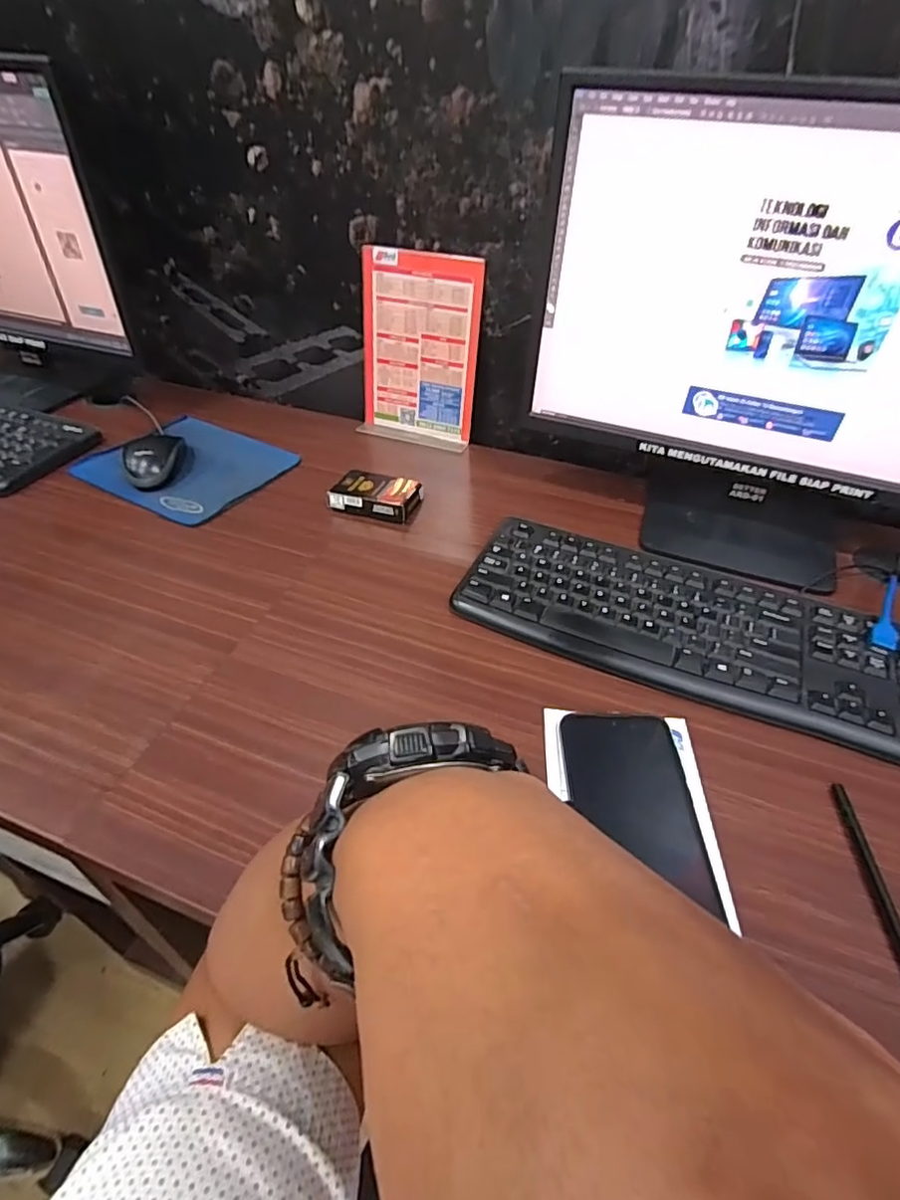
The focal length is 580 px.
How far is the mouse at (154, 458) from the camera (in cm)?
66.3
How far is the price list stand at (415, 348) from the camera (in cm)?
70.9
